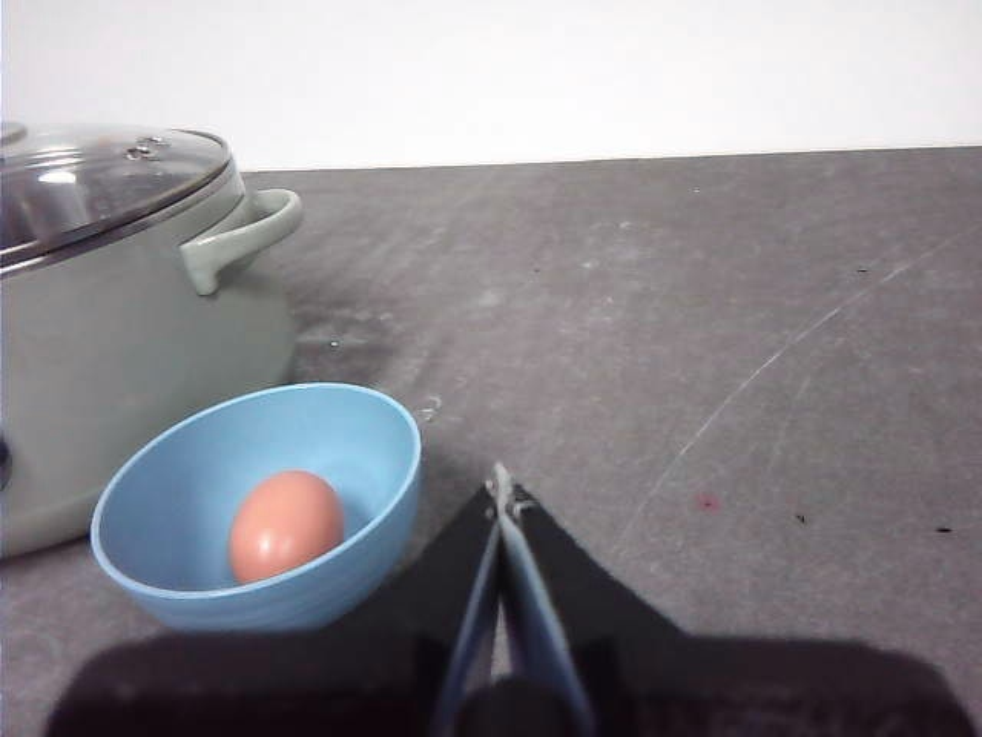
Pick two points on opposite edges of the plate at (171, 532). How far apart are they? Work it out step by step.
Real span ≈ 11.7 cm
Edges: (95, 506), (418, 506)
Apparent span = 418 - 95 = 323 px
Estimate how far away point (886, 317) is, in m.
0.414
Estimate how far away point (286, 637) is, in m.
0.057
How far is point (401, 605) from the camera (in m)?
0.085
